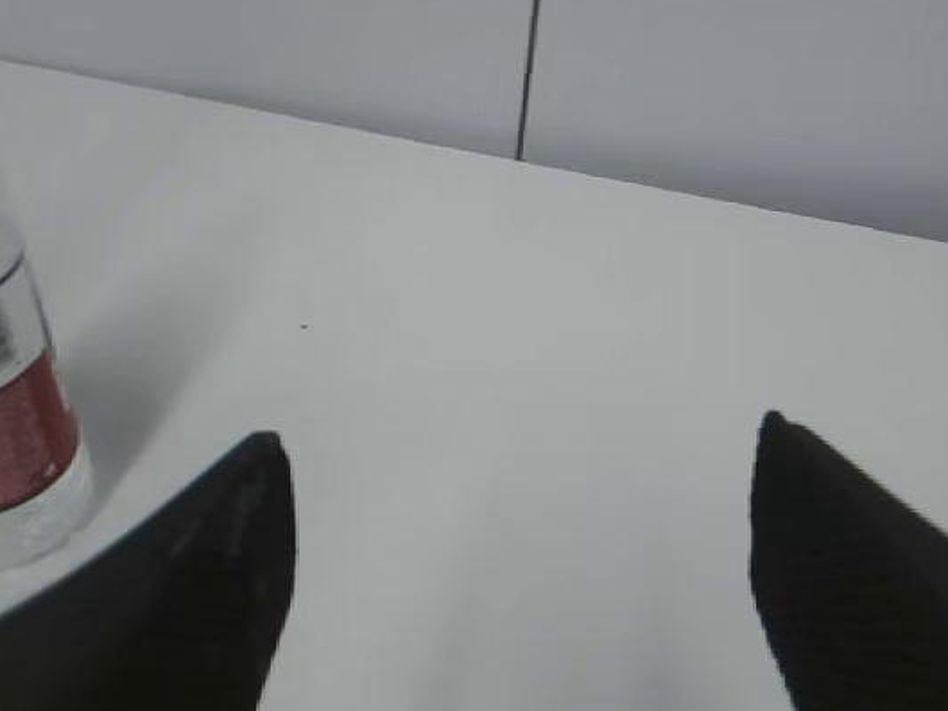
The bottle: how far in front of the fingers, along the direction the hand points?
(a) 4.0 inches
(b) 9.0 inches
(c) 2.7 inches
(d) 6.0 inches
d
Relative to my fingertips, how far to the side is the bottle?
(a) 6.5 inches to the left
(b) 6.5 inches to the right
a
